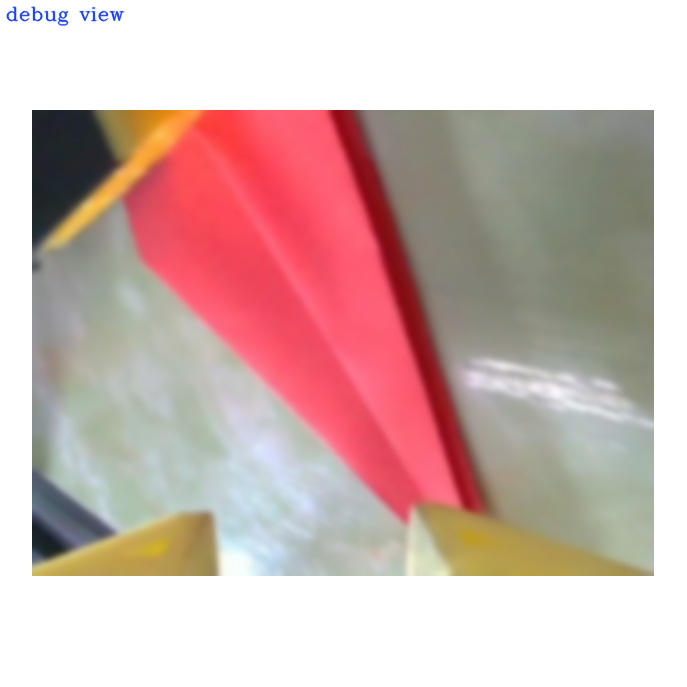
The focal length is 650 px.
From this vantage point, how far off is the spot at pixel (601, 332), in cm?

Approximately 11.1 centimetres

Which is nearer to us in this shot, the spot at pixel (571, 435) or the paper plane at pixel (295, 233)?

The spot at pixel (571, 435)

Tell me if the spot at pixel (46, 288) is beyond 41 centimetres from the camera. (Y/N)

N

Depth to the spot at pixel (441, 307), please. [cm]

Approximately 13.0 centimetres

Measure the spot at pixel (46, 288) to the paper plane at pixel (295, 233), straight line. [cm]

Approximately 15.6 centimetres

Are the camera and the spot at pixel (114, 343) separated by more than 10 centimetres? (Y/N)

Y

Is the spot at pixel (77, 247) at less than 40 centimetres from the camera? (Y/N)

Y

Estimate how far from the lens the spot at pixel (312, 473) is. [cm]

Approximately 17.4 centimetres

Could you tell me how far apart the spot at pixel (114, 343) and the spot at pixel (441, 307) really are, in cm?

Approximately 14.2 centimetres

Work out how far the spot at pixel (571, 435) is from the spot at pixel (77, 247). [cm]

Approximately 18.1 centimetres

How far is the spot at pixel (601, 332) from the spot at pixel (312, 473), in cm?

Approximately 8.9 centimetres

